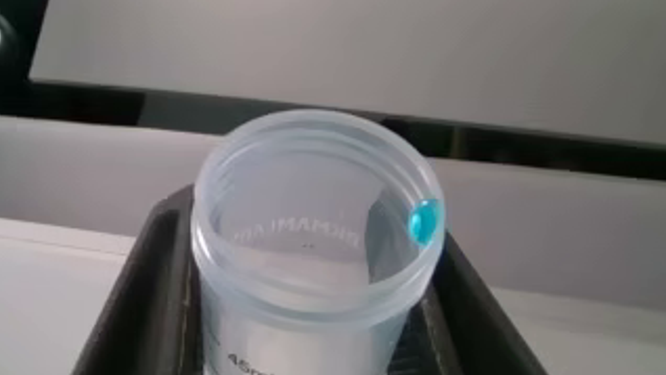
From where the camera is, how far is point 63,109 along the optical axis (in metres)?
1.77

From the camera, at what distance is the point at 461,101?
1.55 meters

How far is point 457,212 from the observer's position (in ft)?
3.58

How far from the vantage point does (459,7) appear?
1588 mm

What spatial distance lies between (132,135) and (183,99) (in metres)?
0.52

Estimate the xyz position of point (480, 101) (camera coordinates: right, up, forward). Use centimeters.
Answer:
(30.9, 18.1, 154.2)

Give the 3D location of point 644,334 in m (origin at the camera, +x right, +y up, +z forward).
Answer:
(0.356, -0.173, 0.841)

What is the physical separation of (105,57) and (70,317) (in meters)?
0.88

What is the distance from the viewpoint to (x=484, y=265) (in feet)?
3.57

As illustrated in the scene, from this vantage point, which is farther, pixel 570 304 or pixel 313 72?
pixel 313 72

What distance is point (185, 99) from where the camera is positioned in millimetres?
1673

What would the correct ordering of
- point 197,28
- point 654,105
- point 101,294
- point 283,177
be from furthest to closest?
point 197,28 > point 654,105 > point 101,294 > point 283,177

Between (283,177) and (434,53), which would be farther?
(434,53)

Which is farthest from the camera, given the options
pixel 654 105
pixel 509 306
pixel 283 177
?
pixel 654 105

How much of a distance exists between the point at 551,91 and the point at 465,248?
591 millimetres

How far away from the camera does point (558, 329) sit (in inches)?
33.12

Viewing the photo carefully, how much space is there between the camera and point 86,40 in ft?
5.44

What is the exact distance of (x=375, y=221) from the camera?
109 mm

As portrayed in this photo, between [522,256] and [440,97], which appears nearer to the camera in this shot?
[522,256]

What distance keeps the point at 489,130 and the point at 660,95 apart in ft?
1.10

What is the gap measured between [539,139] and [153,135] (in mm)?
868

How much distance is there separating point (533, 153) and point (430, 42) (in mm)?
340

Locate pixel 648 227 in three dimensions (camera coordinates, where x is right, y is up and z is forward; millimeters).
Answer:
(452, -61, 1067)
